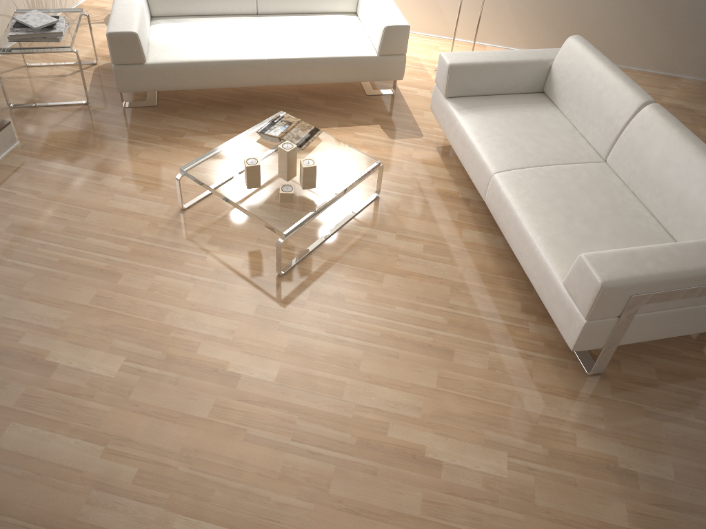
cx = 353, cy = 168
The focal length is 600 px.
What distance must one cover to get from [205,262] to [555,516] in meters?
1.74

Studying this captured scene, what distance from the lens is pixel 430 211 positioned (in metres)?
3.22

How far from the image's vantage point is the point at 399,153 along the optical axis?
3.62 m

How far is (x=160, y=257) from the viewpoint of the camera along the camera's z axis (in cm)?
282

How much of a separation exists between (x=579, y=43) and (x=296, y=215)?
6.03ft

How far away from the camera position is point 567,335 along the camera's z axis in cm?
235

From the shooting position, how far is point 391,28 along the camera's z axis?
3.68 meters

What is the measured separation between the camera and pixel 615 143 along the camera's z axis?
2952 mm

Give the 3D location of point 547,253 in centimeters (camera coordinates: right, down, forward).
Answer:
(80, 35, 249)

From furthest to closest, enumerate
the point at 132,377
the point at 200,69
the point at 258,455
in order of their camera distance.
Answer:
the point at 200,69 > the point at 132,377 > the point at 258,455

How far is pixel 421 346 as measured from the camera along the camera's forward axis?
2.53 metres

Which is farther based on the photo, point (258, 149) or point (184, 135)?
point (184, 135)

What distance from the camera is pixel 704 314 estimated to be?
2.37 m

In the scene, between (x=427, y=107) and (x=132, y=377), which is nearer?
(x=132, y=377)

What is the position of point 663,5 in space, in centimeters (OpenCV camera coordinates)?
(227, -119, 442)

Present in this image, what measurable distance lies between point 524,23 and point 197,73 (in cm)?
259

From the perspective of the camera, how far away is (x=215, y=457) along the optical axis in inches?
82.9

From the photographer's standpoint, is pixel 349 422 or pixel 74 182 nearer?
pixel 349 422

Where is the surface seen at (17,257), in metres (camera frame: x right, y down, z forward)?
(-1.53, 0.41, 2.76)

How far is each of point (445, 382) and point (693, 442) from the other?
94 centimetres

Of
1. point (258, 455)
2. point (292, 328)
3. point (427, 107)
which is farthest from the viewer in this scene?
point (427, 107)

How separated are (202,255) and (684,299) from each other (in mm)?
2040

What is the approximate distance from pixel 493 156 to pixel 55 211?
2197 millimetres
